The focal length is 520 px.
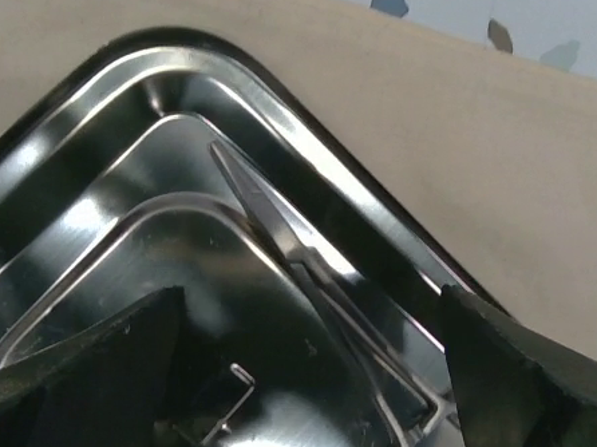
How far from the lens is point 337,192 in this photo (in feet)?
0.54

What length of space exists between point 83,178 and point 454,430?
0.465 ft

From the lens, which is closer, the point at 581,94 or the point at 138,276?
the point at 138,276

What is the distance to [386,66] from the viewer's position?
16.9cm

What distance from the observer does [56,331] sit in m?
0.15

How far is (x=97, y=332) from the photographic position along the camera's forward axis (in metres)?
0.11

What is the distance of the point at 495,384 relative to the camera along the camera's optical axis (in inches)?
3.78

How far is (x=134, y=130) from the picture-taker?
153 mm

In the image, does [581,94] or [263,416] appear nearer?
[263,416]

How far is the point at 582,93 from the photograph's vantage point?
0.602 feet

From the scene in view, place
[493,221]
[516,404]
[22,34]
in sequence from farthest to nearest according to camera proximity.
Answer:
1. [493,221]
2. [22,34]
3. [516,404]

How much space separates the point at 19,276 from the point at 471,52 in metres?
0.16

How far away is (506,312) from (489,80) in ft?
0.27

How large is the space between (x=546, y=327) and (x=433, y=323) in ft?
0.15

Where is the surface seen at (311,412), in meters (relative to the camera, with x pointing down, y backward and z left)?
(0.059, -0.164, -0.004)

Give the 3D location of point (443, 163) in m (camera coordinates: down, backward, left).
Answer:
(-0.020, -0.173, -0.049)

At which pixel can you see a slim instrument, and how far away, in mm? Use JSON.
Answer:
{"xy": [288, 238], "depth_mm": 162}

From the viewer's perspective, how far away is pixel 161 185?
0.15m
